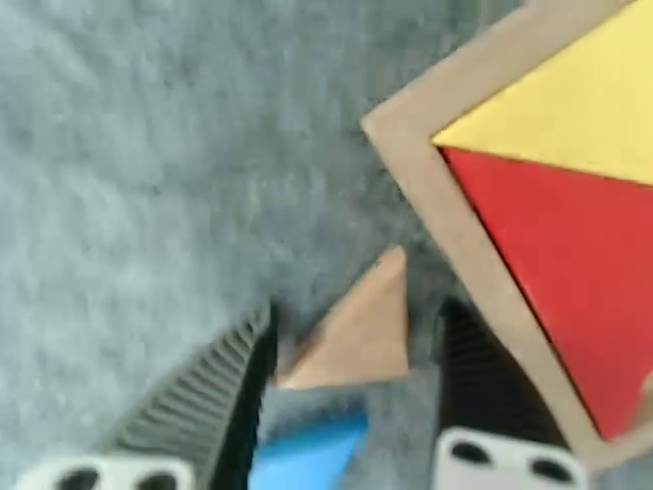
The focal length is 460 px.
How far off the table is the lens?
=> About 0.103 m
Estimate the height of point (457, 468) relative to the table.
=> About 0.052 m
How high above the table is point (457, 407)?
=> About 0.037 m
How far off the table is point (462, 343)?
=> About 0.017 m
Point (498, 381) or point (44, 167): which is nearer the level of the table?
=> Point (44, 167)
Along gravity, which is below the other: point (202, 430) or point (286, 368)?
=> Point (286, 368)
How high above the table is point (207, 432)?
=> About 0.041 m
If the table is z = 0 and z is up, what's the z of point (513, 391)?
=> About 0.034 m
